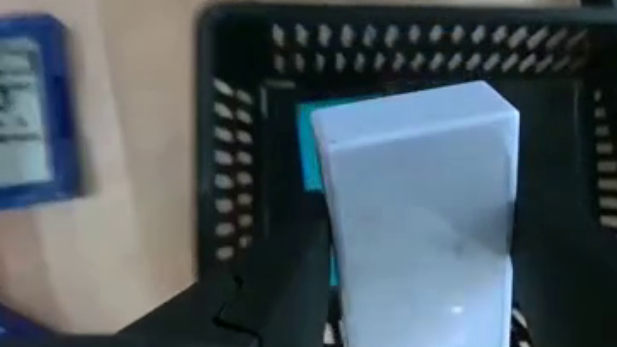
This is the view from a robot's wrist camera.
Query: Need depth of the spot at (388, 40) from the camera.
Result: 17.0 cm.
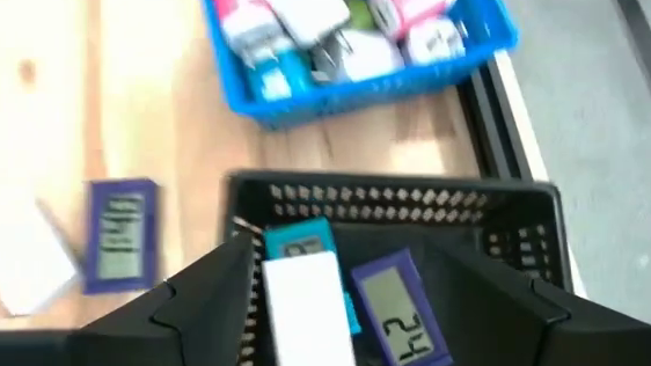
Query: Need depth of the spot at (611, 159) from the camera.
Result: 114.8 cm.
